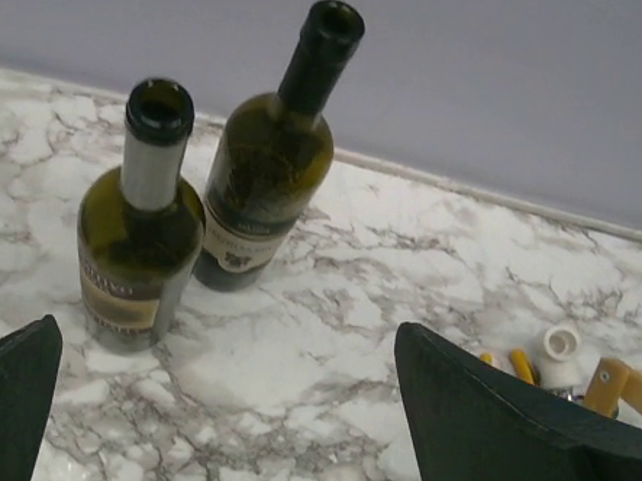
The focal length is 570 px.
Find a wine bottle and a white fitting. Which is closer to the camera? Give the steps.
Wine bottle: pixel (271, 162), depth ≈ 35.0 cm
White fitting: pixel (558, 365), depth ≈ 53.7 cm
Comparison: 35.0 < 53.7
Answer: wine bottle
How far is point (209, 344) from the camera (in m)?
0.501
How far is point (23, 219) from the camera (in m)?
0.504
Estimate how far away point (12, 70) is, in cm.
56.1
